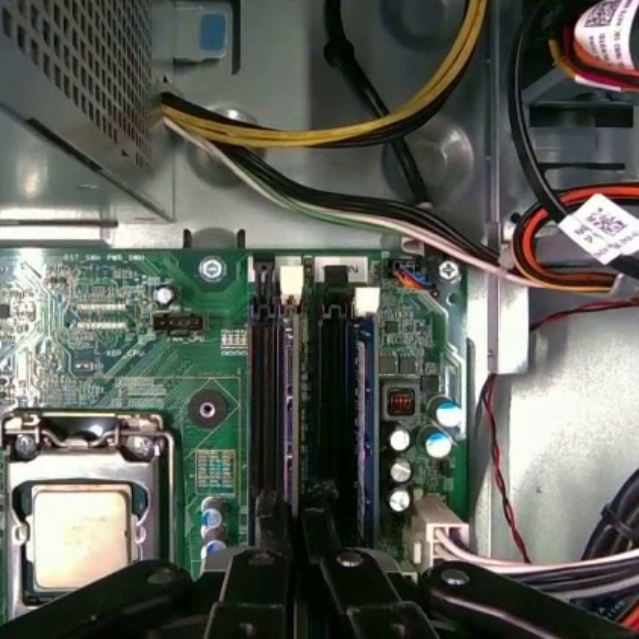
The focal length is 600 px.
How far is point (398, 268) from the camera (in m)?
0.184
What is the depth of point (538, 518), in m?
0.200
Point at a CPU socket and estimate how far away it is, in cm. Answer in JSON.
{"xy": [91, 476], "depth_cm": 18.0}
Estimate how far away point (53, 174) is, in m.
0.106
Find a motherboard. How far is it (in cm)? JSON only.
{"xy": [9, 426], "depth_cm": 18.3}
